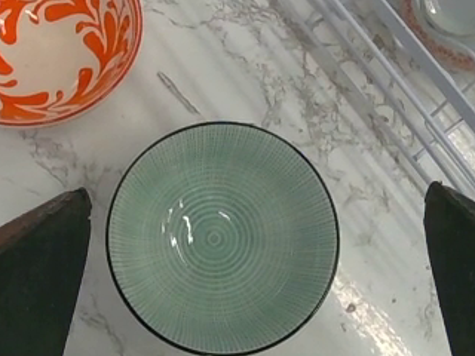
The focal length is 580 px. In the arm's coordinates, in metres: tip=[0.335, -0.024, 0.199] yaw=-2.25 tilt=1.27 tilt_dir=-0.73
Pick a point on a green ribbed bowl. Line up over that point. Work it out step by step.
Green ribbed bowl: at (221, 238)
Going straight down, the gripper lands at: (209, 285)
Gap right in the picture ~ 0.006 m
Gap up in the picture ~ 0.026 m
Picture right, in the arm's axes = (cos(yaw), sin(yaw)) = (cos(-2.25), sin(-2.25)) = (-0.628, -0.778)
Picture up, in the arm's axes = (-sin(yaw), cos(yaw)) = (0.778, -0.628)
Move = gap right * picture right + gap up * picture up = 0.006 * (-0.628, -0.778) + 0.026 * (0.778, -0.628) = (0.016, -0.021) m
Target = tip + move = (0.335, -0.024) + (0.016, -0.021) = (0.351, -0.045) m
Distance to move = sqrt(0.016**2 + (-0.021)**2) = 0.026 m
Lined up before moving (within 0.02 m)? 0.026 >= 0.02, so no
